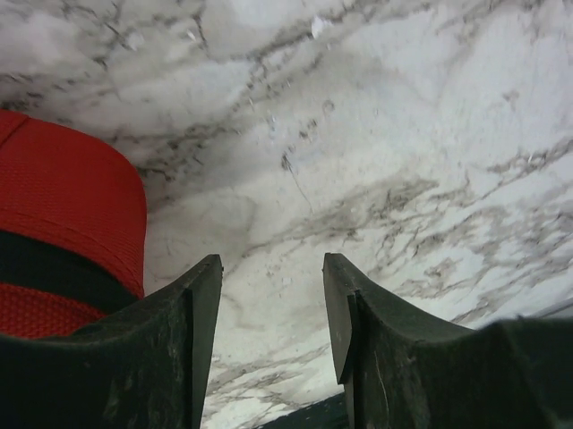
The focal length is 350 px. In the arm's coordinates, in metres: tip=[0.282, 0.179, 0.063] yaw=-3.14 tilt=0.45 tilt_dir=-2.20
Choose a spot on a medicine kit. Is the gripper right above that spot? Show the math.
Medicine kit: pixel (63, 197)
Spot straight below the gripper: (247, 203)
Error right in the picture ≈ -0.071 m
Error up in the picture ≈ 0.036 m
Picture right, in the arm's axes = (cos(yaw), sin(yaw)) = (cos(-3.14), sin(-3.14)) = (-1.000, -0.002)
Picture up, in the arm's axes = (-sin(yaw), cos(yaw)) = (0.002, -1.000)
Move = error right × picture right + error up × picture up = -0.071 × (-1.000, -0.002) + 0.036 × (0.002, -1.000) = (0.071, -0.036) m
Target = tip + move = (0.282, 0.179) + (0.071, -0.036) = (0.353, 0.143) m
Length of the move = √(0.071² + (-0.036)²) = 0.080 m
Lined up (within 0.02 m)? 0.080 ≥ 0.02, so no
